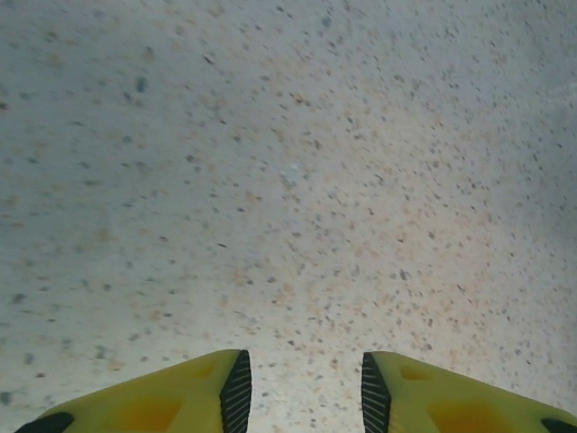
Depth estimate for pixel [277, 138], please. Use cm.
17.0 cm
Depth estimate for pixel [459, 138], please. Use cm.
21.9 cm
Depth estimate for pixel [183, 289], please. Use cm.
15.1 cm
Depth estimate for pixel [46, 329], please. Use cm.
13.1 cm
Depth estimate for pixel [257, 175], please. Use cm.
16.5 cm
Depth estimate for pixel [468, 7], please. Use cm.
22.6 cm
